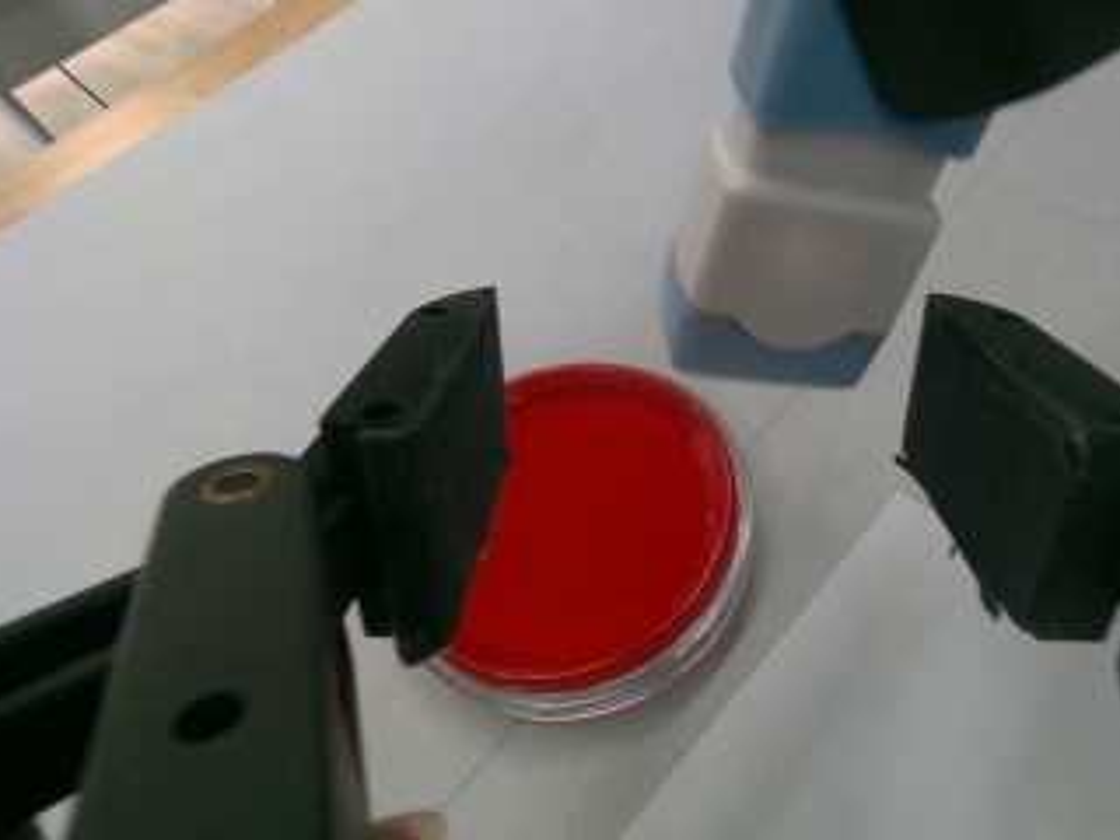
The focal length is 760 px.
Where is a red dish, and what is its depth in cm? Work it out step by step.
Location: (600, 526)
Edge pixels: (562, 719), (657, 375)
Apparent size = sqrt((657 - 562)^2 + (719 - 375)^2) = 357 px
Physical size ≈ 7.6 cm
Depth = focal length * physical size / apparent size = 760 * 7.6 / 357 = 16.2 cm
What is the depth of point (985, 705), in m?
0.138
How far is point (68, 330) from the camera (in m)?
0.250
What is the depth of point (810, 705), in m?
0.144
